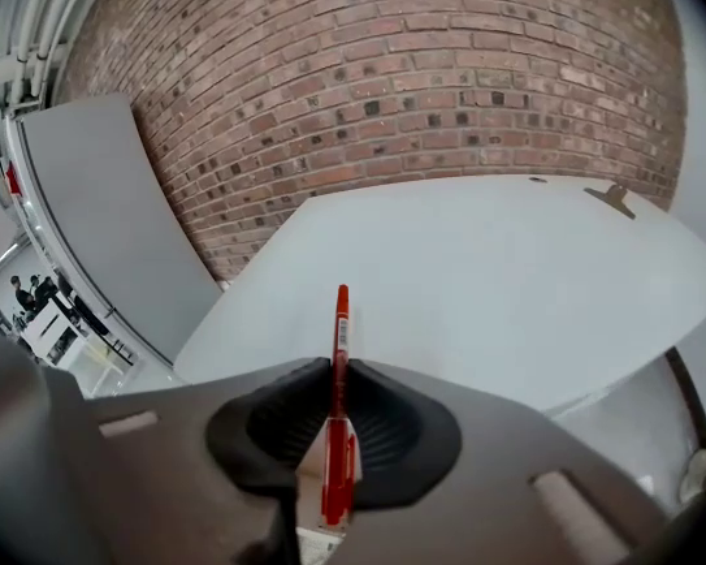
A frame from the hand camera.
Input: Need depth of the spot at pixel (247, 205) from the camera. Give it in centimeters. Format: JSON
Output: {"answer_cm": 72.1}
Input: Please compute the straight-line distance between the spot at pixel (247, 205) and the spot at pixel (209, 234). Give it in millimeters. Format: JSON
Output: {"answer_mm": 349}
